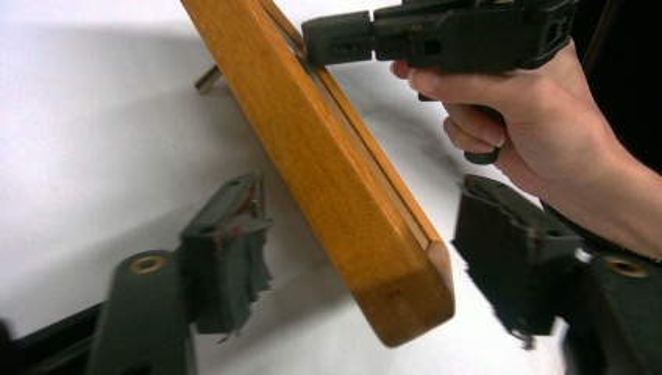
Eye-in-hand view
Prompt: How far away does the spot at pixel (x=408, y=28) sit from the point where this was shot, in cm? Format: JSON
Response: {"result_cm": 17}

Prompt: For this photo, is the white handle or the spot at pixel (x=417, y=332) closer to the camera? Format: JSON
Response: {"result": null}

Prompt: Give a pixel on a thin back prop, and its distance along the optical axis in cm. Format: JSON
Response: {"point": [206, 77], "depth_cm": 19}

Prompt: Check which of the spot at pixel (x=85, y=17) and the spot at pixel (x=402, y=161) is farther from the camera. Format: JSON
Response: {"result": "spot at pixel (x=402, y=161)"}

